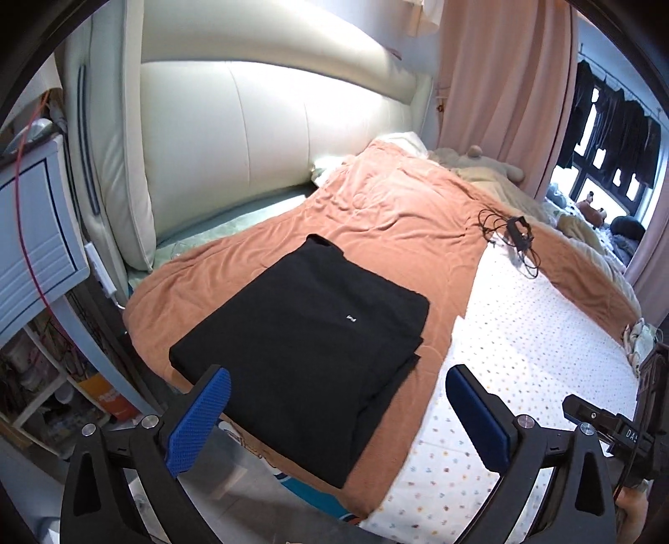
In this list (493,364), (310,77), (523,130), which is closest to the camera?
(493,364)

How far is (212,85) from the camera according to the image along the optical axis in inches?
13.48

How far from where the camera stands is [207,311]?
0.356 m

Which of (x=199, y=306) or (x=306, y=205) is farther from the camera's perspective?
(x=306, y=205)

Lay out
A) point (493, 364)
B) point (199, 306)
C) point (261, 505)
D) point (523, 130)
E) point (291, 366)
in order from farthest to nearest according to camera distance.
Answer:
1. point (523, 130)
2. point (261, 505)
3. point (493, 364)
4. point (199, 306)
5. point (291, 366)

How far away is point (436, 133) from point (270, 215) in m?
1.424

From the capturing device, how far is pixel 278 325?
0.312 m

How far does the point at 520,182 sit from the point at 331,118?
53.32 inches

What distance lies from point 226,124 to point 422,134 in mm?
1496

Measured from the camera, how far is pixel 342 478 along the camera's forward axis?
0.192 m

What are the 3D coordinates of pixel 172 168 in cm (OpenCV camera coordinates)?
(-30.9, -23.0, 37.1)

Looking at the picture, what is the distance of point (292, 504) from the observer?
0.486 meters

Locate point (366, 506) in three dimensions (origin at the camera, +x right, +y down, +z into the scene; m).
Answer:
(0.033, 0.239, 0.209)

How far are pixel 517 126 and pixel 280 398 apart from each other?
6.083 ft

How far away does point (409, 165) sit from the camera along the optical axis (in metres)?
0.876

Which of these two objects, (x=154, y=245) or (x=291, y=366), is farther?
(x=154, y=245)

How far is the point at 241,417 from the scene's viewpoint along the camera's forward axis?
219 millimetres

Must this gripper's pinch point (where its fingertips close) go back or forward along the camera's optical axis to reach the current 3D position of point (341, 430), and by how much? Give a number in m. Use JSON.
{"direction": "forward", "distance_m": 0.096}

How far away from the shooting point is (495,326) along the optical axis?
48.8 centimetres

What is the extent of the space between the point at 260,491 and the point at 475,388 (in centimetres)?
68.0

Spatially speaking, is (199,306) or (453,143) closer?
(199,306)

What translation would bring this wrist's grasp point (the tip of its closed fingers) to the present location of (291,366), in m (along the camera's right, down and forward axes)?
(-0.050, 0.048, 0.141)

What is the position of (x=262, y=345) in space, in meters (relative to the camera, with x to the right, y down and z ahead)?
(-0.085, 0.063, 0.283)

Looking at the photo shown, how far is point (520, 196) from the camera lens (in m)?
1.007

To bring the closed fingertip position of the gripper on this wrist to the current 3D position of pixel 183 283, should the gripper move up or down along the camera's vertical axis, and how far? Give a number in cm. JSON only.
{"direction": "up", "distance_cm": 4.9}

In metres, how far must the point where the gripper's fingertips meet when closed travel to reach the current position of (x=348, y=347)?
0.183

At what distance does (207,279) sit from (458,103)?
5.731 ft
